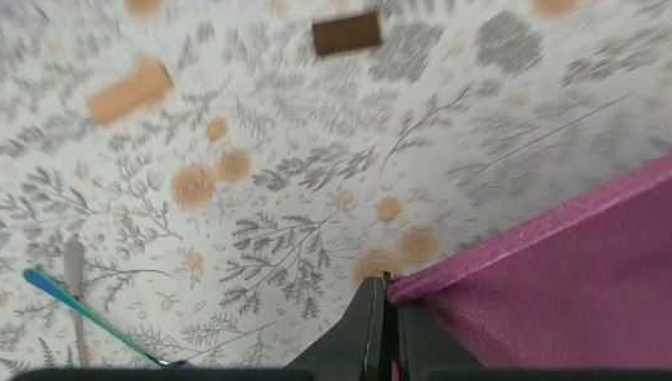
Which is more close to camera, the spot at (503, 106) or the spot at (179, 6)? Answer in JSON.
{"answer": "spot at (503, 106)"}
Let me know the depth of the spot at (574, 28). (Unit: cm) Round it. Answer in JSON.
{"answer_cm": 46}
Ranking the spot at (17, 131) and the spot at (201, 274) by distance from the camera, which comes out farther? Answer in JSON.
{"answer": "spot at (17, 131)"}
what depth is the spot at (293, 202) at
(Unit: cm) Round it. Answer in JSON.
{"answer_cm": 47}
